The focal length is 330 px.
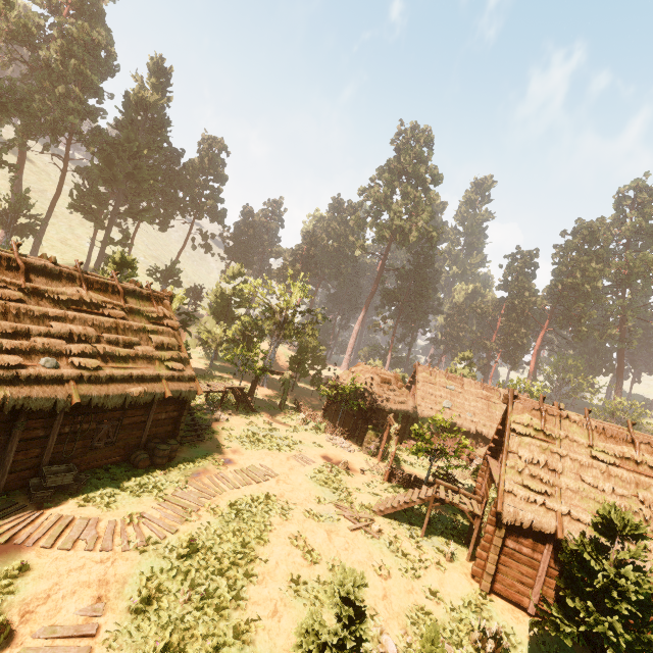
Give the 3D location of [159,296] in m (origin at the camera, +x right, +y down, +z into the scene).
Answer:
(-9.44, -1.70, 18.48)

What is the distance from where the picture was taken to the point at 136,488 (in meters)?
13.2

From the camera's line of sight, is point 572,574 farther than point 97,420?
No

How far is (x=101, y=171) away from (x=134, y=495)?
45037mm

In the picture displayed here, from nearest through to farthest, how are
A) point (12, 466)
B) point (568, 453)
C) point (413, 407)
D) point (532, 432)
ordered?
1. point (12, 466)
2. point (568, 453)
3. point (532, 432)
4. point (413, 407)

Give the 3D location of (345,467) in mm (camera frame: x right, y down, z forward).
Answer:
(1225, 9170, 21188)

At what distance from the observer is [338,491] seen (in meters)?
18.1

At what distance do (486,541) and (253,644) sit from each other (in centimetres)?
990

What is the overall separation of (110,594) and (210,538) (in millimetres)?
3327

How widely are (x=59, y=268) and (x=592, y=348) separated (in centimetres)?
9108

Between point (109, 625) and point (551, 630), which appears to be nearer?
point (109, 625)

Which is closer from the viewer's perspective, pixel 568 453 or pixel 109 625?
pixel 109 625

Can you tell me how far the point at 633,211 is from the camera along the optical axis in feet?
214

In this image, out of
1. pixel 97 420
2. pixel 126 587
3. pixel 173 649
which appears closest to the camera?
pixel 173 649

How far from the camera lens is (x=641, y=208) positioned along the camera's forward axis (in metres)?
67.3

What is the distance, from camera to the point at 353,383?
29.8 m

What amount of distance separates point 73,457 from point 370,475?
54.0ft

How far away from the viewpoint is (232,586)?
10.3 meters

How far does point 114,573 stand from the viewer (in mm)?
9398

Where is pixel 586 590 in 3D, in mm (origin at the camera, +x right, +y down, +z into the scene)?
(8618, 8753, 10836)

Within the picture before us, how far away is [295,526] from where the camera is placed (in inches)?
548

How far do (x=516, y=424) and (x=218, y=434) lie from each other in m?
17.0

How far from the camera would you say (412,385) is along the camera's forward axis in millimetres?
38000
